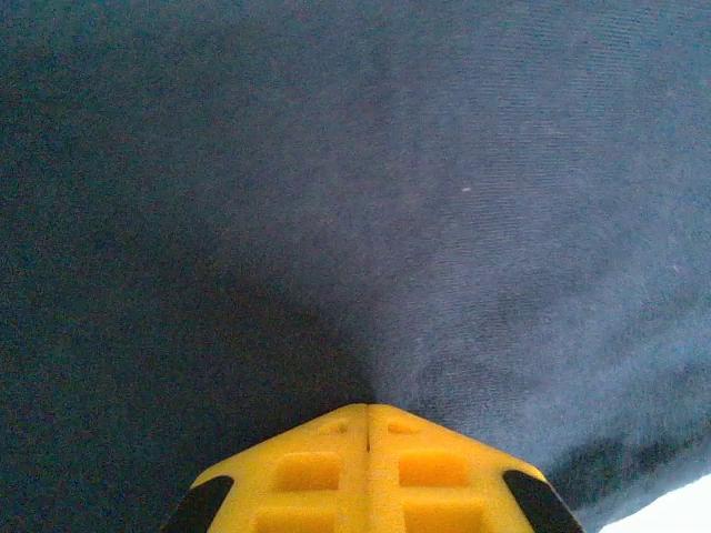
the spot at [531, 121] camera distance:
3.6 in.
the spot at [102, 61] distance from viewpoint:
2.6 in.
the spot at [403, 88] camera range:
3.2 in.
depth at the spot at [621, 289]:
4.2 in.
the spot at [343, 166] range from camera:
3.2 in.
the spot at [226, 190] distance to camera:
3.0 in.
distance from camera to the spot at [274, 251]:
3.2 in.
